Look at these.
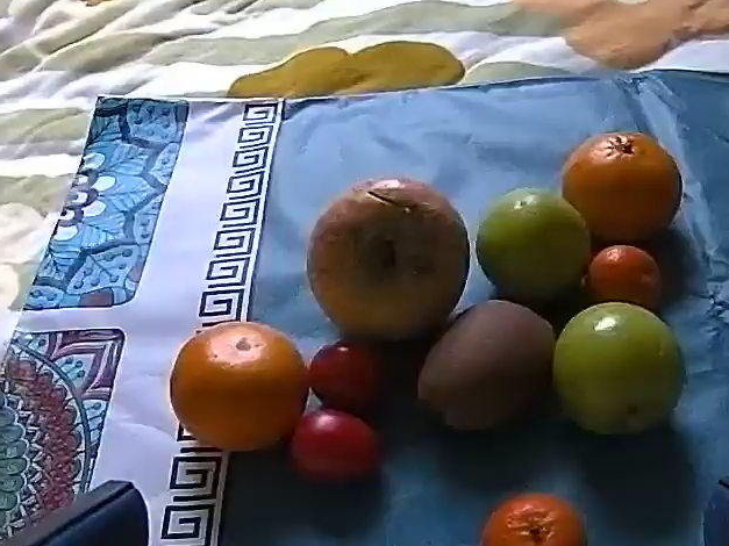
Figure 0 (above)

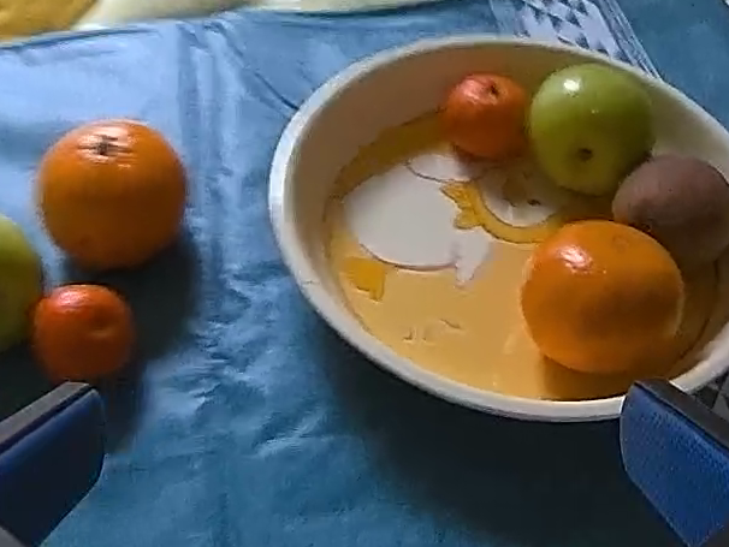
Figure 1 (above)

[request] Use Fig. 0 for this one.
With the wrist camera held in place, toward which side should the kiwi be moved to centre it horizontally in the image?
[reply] Left
